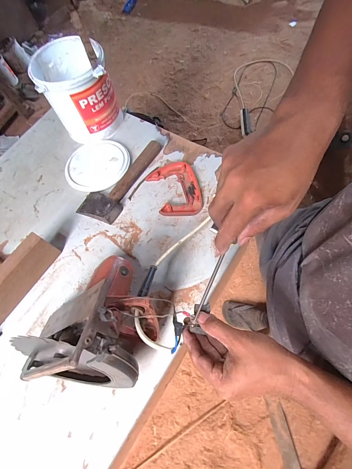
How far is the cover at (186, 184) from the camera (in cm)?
65.3
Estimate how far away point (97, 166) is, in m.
0.679
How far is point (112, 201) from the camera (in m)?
0.645
